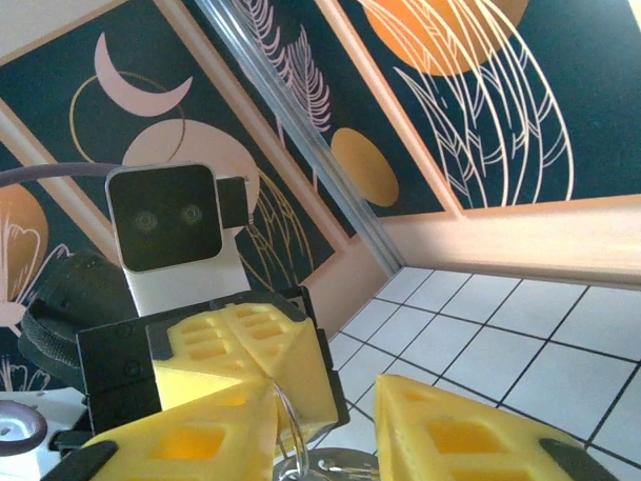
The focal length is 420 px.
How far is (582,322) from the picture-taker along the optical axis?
1.598 feet

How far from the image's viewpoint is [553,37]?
0.398 meters

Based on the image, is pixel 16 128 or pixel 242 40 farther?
pixel 242 40

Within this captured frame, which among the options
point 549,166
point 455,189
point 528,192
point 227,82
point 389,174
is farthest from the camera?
point 227,82

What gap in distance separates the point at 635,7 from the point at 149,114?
701 mm

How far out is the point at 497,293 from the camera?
62.8cm

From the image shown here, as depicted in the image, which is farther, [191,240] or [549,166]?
[549,166]

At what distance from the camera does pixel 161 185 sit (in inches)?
6.62

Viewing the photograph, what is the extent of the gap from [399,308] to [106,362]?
2.136 ft

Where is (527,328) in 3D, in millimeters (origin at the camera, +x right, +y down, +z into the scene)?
(265, 113, 530)

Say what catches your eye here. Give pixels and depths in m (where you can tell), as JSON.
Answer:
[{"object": "metal corner post", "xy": [295, 123], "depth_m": 0.838}, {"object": "keyring", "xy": [294, 426]}]

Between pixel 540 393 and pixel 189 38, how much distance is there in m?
0.800

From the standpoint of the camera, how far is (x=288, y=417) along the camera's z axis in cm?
10.1

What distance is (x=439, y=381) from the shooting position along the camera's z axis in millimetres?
550

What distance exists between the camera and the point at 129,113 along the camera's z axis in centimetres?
73.7

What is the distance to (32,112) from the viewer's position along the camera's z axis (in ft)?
2.215

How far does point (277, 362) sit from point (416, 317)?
0.630m

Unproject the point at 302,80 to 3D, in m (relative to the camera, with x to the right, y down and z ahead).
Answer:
(-0.033, -0.295, 0.766)
